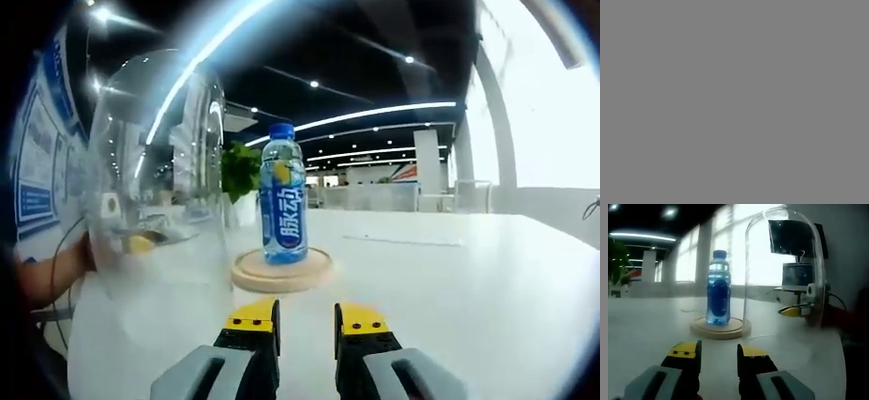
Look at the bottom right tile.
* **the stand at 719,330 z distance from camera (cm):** 28.2
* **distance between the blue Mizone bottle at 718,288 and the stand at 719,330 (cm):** 10.9
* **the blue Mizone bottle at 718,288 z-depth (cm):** 29.9
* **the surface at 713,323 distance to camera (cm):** 31.9
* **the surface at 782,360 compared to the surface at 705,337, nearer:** surface at 782,360
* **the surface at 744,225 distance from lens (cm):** 160.9
